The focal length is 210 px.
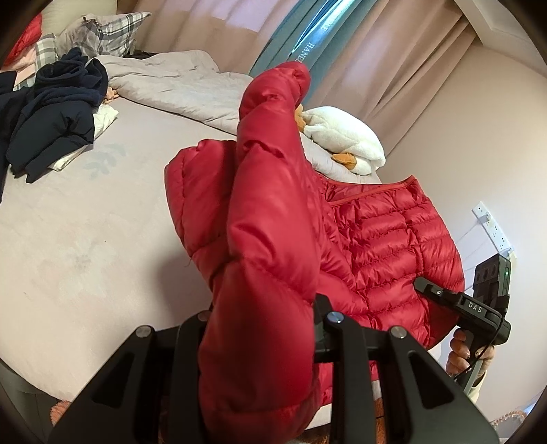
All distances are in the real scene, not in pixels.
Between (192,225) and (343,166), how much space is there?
0.945m

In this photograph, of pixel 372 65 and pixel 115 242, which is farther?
pixel 372 65

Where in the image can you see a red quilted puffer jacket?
(386, 246)

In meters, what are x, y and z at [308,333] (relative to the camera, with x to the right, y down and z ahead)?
(0.011, 0.036, 0.061)

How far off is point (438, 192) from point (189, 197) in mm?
1545

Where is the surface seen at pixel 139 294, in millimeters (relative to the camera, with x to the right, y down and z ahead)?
(-195, 105, 248)

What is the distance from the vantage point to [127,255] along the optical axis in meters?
0.275

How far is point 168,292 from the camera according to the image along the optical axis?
0.910 feet

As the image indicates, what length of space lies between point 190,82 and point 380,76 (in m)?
1.286

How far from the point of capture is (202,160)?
106mm

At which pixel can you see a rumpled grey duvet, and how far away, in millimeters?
[176,85], 651 millimeters

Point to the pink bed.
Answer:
(84,232)

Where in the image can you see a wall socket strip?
(492, 226)

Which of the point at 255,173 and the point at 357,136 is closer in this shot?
the point at 255,173

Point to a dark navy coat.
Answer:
[49, 113]

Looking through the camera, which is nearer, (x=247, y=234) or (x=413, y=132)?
(x=247, y=234)

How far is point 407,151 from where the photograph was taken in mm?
1423

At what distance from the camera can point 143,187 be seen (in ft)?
1.228

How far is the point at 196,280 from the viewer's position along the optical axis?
0.316m

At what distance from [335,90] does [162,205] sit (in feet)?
4.609

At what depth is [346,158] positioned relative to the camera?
91.5cm

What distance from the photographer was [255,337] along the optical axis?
0.055 meters
